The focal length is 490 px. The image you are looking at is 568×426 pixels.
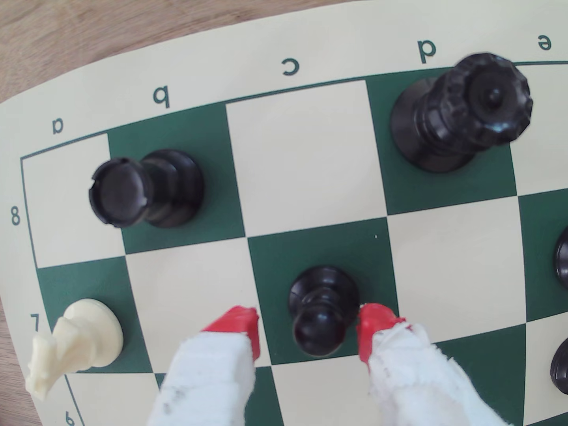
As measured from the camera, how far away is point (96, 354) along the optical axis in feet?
0.410

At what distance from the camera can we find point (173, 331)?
0.134 meters

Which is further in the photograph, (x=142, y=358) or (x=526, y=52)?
(x=142, y=358)

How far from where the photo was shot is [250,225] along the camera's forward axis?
12.9 centimetres

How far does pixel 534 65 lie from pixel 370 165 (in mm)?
57

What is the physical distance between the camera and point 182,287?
5.23 inches

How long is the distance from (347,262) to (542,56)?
0.268ft

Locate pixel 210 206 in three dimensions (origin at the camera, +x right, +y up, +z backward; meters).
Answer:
(-0.020, 0.002, -0.130)

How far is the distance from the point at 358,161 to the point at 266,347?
0.186 feet

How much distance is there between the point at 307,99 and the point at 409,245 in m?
0.046

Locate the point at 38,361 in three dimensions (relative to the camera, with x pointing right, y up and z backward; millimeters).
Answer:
(-63, -37, -102)

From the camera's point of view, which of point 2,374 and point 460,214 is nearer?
point 460,214

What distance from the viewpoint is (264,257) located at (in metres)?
0.129

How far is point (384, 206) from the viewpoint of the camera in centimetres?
12.4

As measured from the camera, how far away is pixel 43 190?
13.6cm

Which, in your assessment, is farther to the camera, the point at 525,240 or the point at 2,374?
the point at 2,374

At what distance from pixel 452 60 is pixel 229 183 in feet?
0.225

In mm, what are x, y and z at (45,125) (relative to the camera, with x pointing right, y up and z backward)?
(-77, 28, -134)

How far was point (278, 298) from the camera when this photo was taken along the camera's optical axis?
130mm

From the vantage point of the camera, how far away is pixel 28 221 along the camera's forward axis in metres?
0.138

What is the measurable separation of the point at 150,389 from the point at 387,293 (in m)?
0.078
